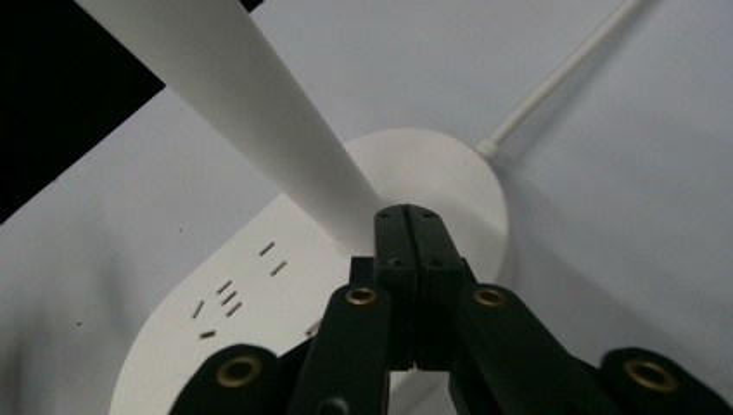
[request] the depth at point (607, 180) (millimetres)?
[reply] 147 millimeters
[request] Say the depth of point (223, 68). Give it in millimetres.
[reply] 72 millimeters
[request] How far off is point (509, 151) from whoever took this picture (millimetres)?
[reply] 172 millimeters
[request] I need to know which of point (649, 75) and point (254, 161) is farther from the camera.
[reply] point (649, 75)
